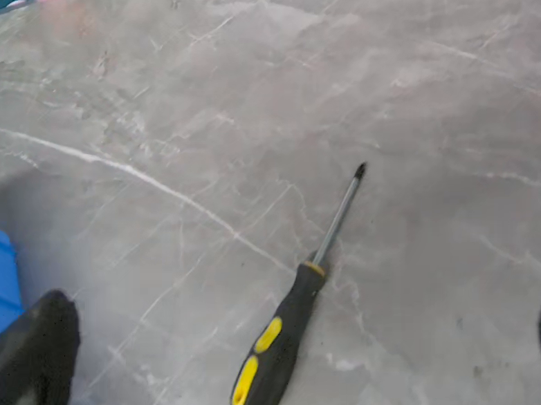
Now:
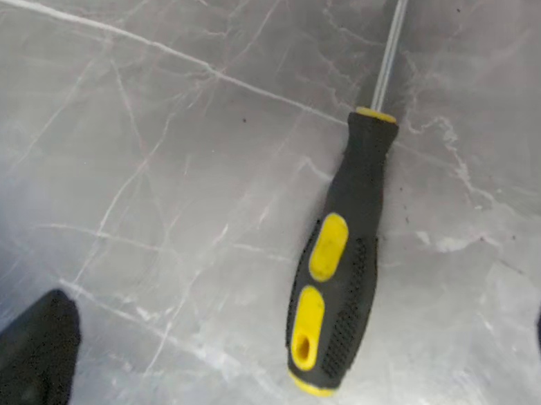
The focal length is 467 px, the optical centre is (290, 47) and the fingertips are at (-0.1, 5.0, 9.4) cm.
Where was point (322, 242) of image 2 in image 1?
[266, 333]
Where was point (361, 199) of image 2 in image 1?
[293, 310]
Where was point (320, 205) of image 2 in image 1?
[271, 317]
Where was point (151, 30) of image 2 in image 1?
[207, 203]
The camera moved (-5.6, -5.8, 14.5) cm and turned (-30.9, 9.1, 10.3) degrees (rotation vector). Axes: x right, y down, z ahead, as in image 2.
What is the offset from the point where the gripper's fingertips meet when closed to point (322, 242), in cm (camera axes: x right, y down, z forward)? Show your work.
Same point in image 1: (266, 333)
Lens distortion: small
Without the rotation = (266, 333) rotated by (30.9, -9.1, -10.3) degrees = (222, 60)
Parallax in y = 60 - 242 = -182 px
Pixels from centre = 60 - 47 = 13 px
Depth = (focal length × move down - pixels from centre × move ahead) / parallax = (467 × (-5.8) - 13 × 14.5) / (-182) = (-2708.6 - 188.5) / (-182) = -2897.1 / (-182) = 15.9 cm
Right of the camera ≈ 1.1 cm
Down from the camera ≈ 6.3 cm
Offset = (right, down, depth) - fingertips = (1.1, 6.3, 15.9) - (-0.1, 5.0, 9.4) = (1.2, 1.3, 6.5) cm
Between the fingers? no
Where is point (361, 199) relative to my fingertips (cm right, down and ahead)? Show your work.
Same point in image 1: (293, 310)
Lens distortion: small, but non-square pixels can throw off triangulation
Depth by eye ≈ 15.2 cm
Right of the camera ≈ 2.3 cm
Down from the camera ≈ 4.7 cm
Offset = (right, down, depth) - fingertips = (2.3, 4.7, 15.2) - (-0.1, 5.0, 9.4) = (2.4, -0.3, 5.8) cm
Between the fingers? no
